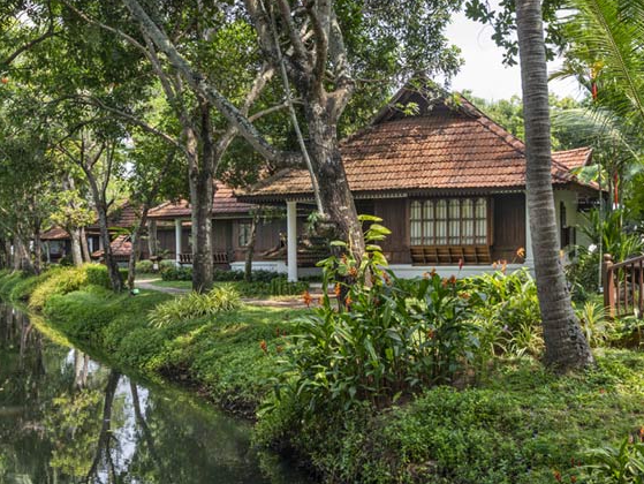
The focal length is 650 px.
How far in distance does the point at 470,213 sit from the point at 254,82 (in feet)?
22.6

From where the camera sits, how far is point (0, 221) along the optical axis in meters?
30.1

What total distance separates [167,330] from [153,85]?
7210mm

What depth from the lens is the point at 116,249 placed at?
37.8 m

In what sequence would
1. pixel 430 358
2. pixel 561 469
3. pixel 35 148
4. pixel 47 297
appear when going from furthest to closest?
1. pixel 47 297
2. pixel 35 148
3. pixel 430 358
4. pixel 561 469

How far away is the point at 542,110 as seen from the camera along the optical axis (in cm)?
677

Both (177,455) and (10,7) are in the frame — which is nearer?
(177,455)

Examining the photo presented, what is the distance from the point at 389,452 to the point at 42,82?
13.3 meters

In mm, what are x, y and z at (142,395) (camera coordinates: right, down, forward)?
(-3135, 2683, 11328)

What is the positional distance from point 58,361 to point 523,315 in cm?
1103

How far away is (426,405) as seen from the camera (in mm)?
6468

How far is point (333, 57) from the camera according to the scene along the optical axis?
10.9 meters

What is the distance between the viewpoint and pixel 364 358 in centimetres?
706

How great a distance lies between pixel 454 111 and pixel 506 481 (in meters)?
15.1

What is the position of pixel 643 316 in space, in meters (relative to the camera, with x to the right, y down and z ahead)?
(4.21, 0.97, 8.51)

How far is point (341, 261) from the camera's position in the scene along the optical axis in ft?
26.1

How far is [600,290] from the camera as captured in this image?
42.6 ft

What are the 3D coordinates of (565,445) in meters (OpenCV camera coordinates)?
(1.99, 1.66, 5.30)

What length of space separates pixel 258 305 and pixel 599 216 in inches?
327

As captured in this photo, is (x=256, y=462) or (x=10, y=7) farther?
(x=10, y=7)

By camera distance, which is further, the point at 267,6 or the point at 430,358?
the point at 267,6

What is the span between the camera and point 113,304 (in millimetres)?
18040

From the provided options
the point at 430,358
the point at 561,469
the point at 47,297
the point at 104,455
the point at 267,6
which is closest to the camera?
the point at 561,469
